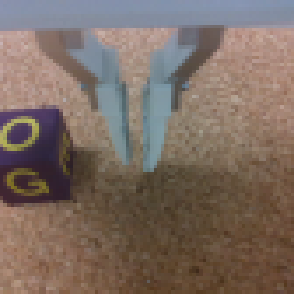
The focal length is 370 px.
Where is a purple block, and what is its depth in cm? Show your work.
Position in the image: (36, 148)
Edges: (36, 110), (36, 201)
Apparent size = 201 - 110 = 91 px
Actual size ≈ 4.6 cm
Distance = focal length * actual size / apparent size = 370 * 4.6 / 91 = 18.7 cm
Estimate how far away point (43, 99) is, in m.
0.246
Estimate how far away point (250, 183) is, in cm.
19.3
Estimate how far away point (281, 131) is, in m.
0.213
